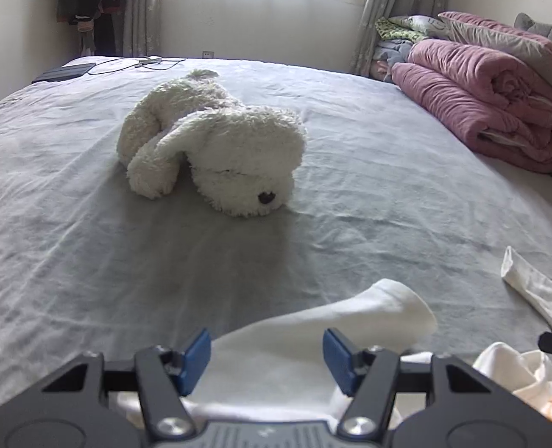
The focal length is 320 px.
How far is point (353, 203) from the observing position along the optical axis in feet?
1.316

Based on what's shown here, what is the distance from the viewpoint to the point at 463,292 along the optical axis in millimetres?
298

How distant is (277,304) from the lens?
25.6cm

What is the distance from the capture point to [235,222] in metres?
0.334

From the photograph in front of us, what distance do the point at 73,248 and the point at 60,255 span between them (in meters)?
0.016

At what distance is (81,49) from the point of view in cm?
177.1

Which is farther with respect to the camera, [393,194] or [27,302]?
[393,194]

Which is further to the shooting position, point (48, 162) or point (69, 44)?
point (69, 44)

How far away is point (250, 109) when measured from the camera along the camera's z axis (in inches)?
13.05

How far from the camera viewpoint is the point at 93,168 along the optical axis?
39.1 cm

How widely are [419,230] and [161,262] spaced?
0.305m

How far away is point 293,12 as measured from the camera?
1.903 m

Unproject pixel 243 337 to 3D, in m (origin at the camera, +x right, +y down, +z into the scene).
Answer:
(-0.024, 0.083, 0.222)

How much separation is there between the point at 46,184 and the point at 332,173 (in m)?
0.411

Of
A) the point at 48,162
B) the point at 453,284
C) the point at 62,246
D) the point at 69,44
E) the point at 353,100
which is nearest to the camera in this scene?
the point at 62,246

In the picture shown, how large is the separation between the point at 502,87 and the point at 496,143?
0.558 ft

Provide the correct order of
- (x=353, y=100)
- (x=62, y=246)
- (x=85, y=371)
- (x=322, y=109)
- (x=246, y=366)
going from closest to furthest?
(x=85, y=371) < (x=246, y=366) < (x=62, y=246) < (x=322, y=109) < (x=353, y=100)

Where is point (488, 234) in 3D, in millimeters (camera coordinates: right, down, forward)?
(320, 7, 401)

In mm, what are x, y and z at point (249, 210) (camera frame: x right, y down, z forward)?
(-28, -15, 340)

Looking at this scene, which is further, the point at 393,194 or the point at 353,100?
the point at 353,100

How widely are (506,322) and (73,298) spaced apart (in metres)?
0.434

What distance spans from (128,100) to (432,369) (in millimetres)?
793

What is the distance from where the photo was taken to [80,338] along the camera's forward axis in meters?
0.198
